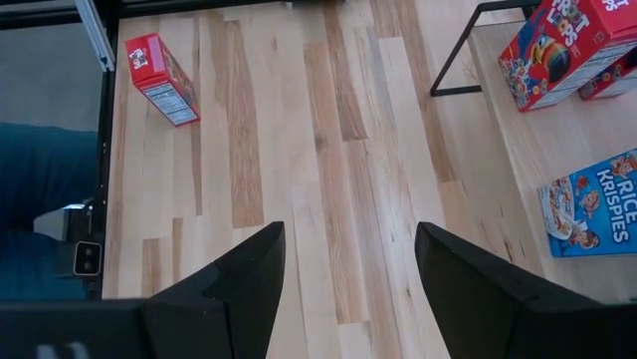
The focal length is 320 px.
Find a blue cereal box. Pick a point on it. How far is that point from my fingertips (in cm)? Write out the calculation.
Where the fingertips would meet: pixel (353, 236), depth ≈ 10.9 cm
Blue cereal box: pixel (589, 198), depth ≈ 26.6 cm
Ahead = object depth − fingertip depth = 26.6 − 10.9 = 15.7 cm
Right of the fingertips ≈ 21.3 cm
Down from the fingertips ≈ -0.4 cm
Total distance = √(ahead² + right² + down²) = √(15.7² + 21.3² + (-0.4)²) = 26.5 cm
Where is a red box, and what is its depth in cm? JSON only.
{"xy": [162, 81], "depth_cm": 41.1}
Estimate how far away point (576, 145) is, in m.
0.34
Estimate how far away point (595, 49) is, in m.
0.26
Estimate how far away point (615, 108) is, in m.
0.36
